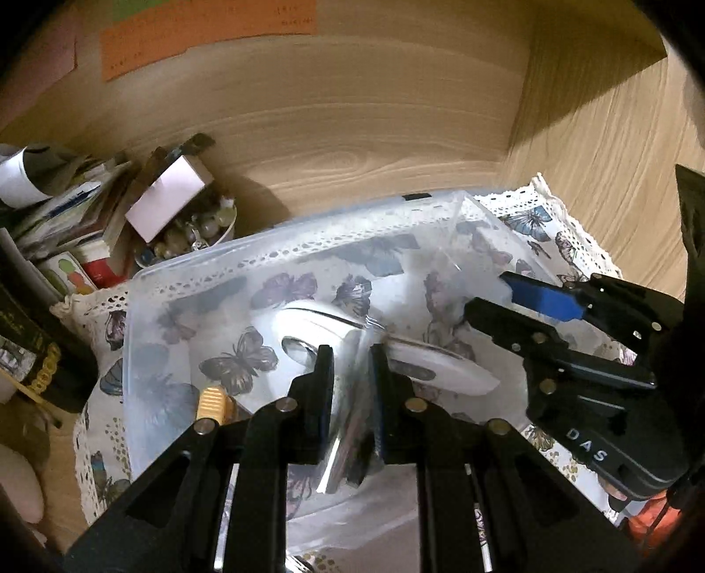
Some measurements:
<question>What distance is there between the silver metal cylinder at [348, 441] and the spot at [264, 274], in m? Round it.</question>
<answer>0.16</answer>
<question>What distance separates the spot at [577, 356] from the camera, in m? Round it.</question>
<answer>0.08</answer>
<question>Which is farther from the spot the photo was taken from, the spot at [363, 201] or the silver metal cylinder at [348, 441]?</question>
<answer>spot at [363, 201]</answer>
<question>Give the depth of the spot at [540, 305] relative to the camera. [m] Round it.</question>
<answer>0.13</answer>
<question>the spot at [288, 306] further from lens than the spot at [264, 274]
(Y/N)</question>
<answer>N</answer>
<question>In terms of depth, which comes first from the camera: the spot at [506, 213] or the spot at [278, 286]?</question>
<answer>spot at [278, 286]</answer>
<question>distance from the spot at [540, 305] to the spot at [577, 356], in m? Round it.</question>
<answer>0.06</answer>
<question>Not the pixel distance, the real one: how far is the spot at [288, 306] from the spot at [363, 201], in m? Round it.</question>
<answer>0.22</answer>
